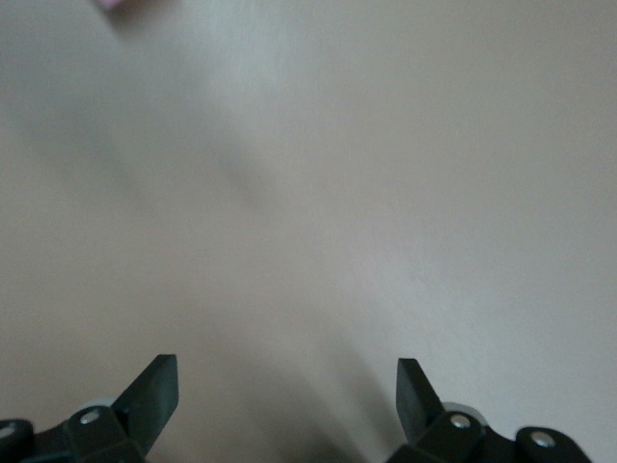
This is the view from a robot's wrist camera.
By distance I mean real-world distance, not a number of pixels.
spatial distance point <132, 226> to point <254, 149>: 127 mm.
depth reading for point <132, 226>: 328 mm.
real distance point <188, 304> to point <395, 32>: 299 mm.
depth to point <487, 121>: 328 mm.
